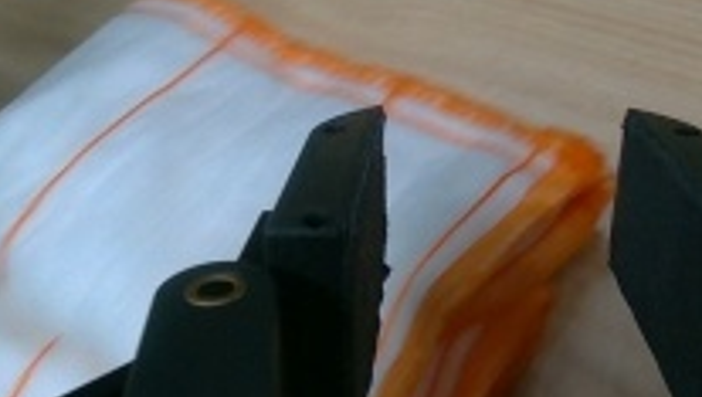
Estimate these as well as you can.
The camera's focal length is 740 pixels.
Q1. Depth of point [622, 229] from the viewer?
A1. about 0.102 metres

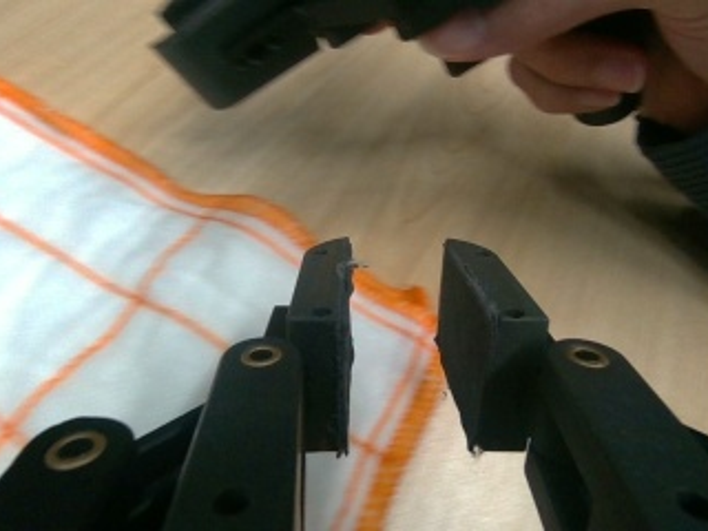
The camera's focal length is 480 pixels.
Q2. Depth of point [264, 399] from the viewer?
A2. about 0.063 metres

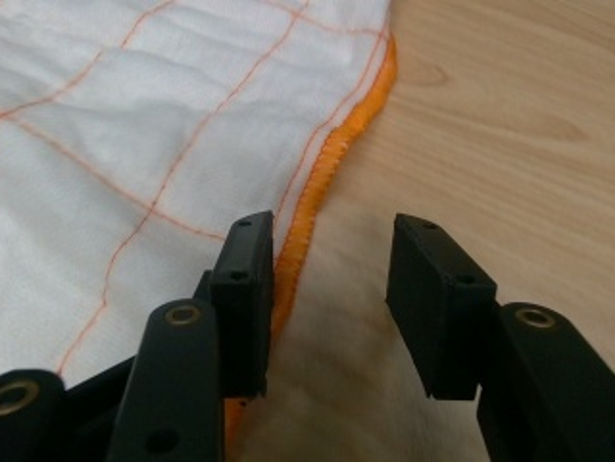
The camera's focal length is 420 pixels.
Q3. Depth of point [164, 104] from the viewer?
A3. about 0.132 metres

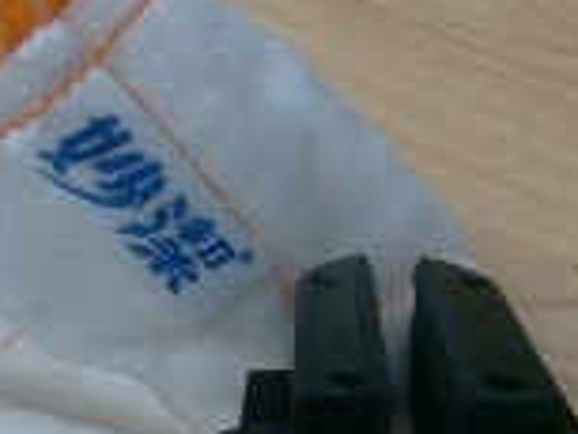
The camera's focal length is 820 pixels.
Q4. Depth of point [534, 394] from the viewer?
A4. about 0.074 metres

